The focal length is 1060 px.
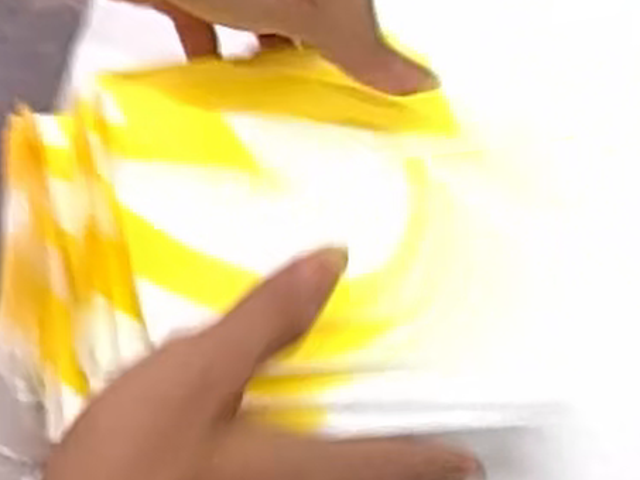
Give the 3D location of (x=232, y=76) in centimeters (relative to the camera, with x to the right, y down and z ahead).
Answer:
(-3.5, -6.3, 42.3)

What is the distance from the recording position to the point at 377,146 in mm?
408

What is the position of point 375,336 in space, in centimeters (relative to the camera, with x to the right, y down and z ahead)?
(1.8, 3.3, 36.2)

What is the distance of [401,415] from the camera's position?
358mm

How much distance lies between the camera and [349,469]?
30.5cm

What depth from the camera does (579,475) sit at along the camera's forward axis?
1.403 feet

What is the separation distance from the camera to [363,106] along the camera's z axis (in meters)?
0.417

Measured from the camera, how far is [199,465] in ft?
0.905

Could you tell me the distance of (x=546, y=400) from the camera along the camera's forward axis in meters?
0.372

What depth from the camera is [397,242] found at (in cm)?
38.3

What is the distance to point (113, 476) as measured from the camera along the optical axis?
0.887 feet
